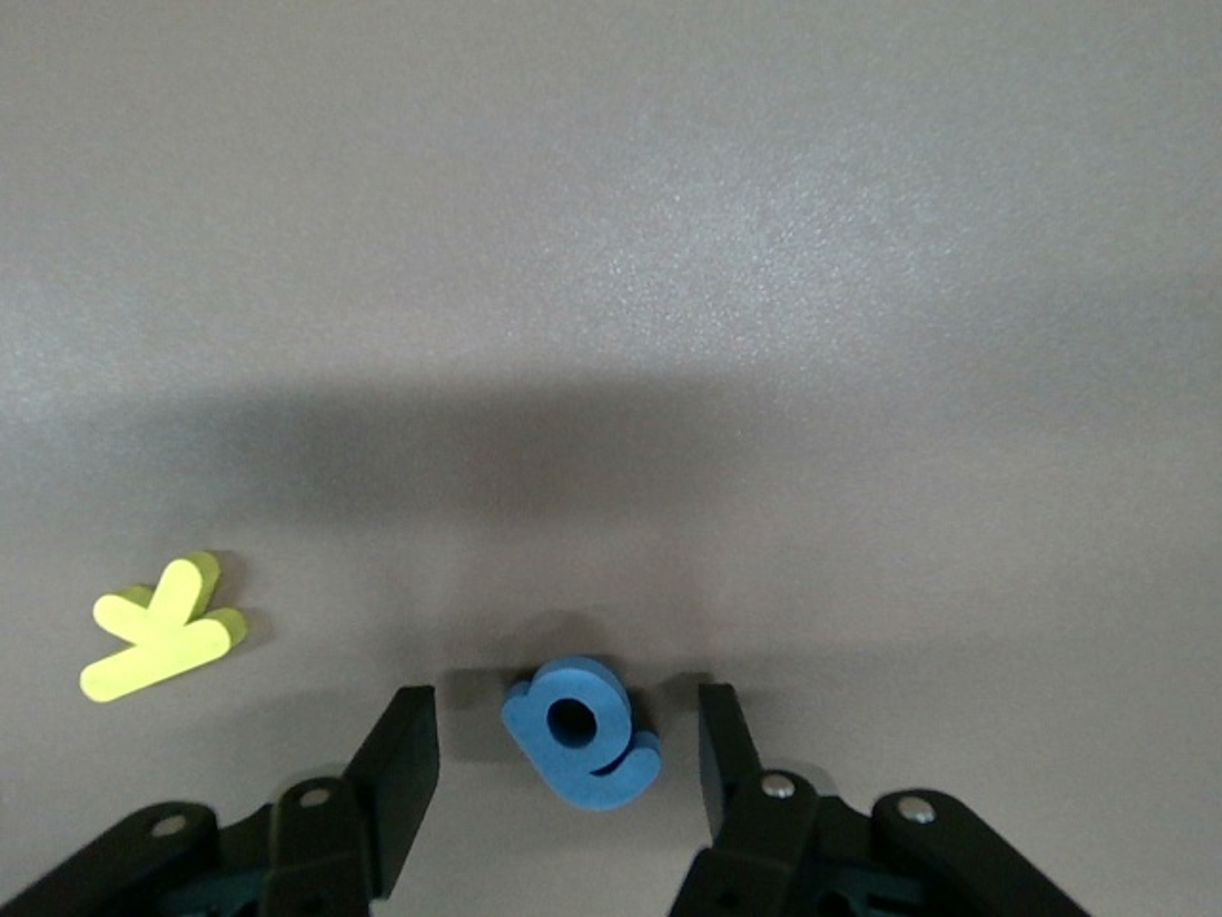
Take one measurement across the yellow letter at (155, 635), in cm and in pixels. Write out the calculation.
Real size ≈ 2.2 cm
Opposite edges: (132, 584), (174, 677)
Size in pixels = √((174 - 132)² + (677 - 584)²) = 102 px
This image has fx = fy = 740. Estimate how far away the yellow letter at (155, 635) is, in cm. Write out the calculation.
Depth = focal length · real size / size in pixels = 740 · 2.2 / 102 = 16.0 cm
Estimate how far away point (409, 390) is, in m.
0.149
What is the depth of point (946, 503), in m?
0.152
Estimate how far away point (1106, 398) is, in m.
0.149
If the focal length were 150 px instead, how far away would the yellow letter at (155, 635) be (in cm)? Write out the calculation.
Depth = focal length · real size / size in pixels = 150 · 2.2 / 102 = 3.2 cm
